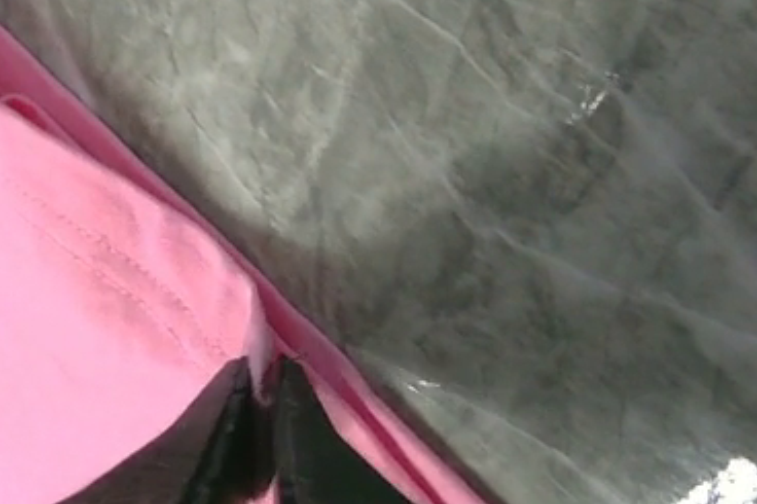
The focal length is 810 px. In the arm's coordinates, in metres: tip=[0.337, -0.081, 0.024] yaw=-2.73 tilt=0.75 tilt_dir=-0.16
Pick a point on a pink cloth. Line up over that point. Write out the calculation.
Pink cloth: pixel (62, 305)
Going straight down, the gripper lands at: (282, 367)
Gap right in the picture ≈ -0.067 m
Gap up in the picture ≈ -0.009 m (measured in the arm's xy plane; from this camera angle, the point appears above the landing spot)
Picture right, in the arm's axes = (cos(yaw), sin(yaw)) = (cos(-2.73), sin(-2.73)) = (-0.916, -0.400)
Picture up, in the arm's axes = (-sin(yaw), cos(yaw)) = (0.400, -0.916)
Move = gap right × picture right + gap up × picture up = -0.067 × (-0.916, -0.400) + (-0.009) × (0.400, -0.916) = (0.058, 0.035) m
Goal = tip + move = (0.337, -0.081) + (0.058, 0.035) = (0.395, -0.046) m
Distance to move = √(0.058² + 0.035²) = 0.068 m
Already lined up (within 0.02 m)? 0.068 ≥ 0.02, so no
